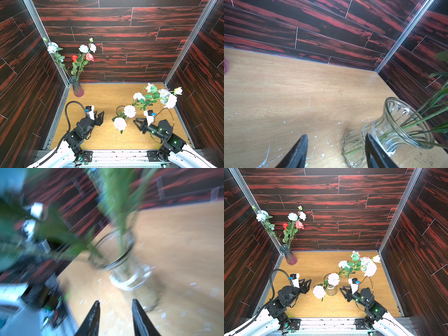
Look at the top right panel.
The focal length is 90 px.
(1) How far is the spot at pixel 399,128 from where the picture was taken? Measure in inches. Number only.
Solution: 6.1
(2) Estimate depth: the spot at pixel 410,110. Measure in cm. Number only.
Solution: 20.5
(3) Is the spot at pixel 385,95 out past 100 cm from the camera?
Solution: no
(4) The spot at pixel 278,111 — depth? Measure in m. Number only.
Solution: 0.301
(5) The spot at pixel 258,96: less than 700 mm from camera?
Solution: yes
